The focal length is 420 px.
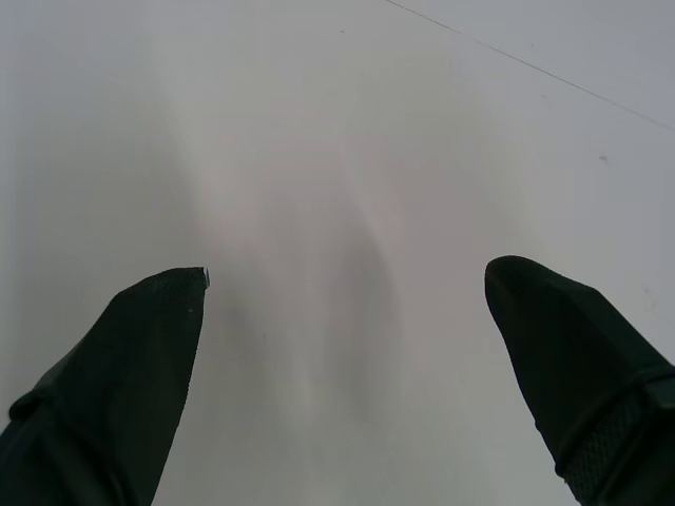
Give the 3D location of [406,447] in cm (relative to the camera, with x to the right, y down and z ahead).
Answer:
(2.2, 5.9, 12.5)

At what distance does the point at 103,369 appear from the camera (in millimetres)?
59

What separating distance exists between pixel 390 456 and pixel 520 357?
2.31 inches

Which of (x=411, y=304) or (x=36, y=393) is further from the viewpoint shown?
(x=411, y=304)

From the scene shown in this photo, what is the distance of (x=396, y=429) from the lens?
5.01 inches

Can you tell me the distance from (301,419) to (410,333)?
4.7cm

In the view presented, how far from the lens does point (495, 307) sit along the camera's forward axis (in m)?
0.095

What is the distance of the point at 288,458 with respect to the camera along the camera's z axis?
11.6 centimetres

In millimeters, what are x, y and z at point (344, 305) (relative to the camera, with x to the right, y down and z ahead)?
(4, 18, 144)

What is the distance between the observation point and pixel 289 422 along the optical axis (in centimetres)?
12.2

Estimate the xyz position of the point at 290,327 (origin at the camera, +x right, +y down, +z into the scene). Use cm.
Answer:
(-1.4, 2.4, 13.6)

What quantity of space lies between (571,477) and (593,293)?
3.1cm

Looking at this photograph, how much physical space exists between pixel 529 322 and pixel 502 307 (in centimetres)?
1.1

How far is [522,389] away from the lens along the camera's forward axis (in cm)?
8.4

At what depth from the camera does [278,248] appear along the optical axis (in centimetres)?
14.8

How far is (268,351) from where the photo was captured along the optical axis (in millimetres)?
130

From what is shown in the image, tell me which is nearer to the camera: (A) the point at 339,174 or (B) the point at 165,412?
(B) the point at 165,412

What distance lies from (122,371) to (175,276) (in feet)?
0.098

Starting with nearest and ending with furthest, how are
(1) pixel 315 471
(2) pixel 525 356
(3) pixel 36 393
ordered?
(3) pixel 36 393, (2) pixel 525 356, (1) pixel 315 471

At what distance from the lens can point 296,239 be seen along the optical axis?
151 mm

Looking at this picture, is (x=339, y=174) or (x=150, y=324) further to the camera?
(x=339, y=174)

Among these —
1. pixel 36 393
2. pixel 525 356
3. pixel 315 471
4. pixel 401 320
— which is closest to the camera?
pixel 36 393

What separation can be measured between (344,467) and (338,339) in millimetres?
38
